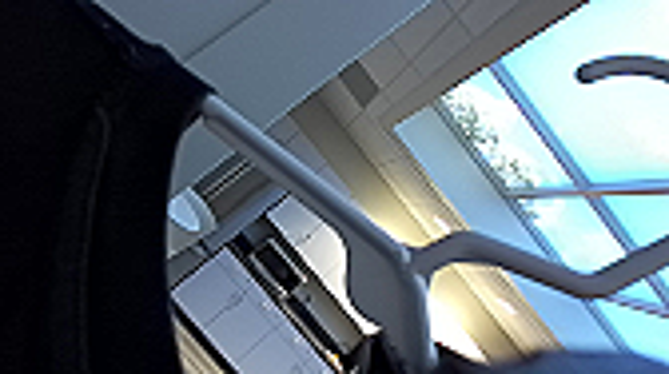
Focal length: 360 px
the point at 252,49 z distance from camera (inches):
14
the point at 224,25 distance from lens (inches):
14
the point at 256,69–the point at 224,25 distance (inches):
2
depth of the point at 256,69 (inches):
14
